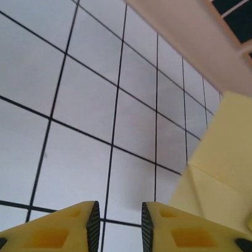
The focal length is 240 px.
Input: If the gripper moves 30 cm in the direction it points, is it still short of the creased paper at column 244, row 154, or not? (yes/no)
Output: No.
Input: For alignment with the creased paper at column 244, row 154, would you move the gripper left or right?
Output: right
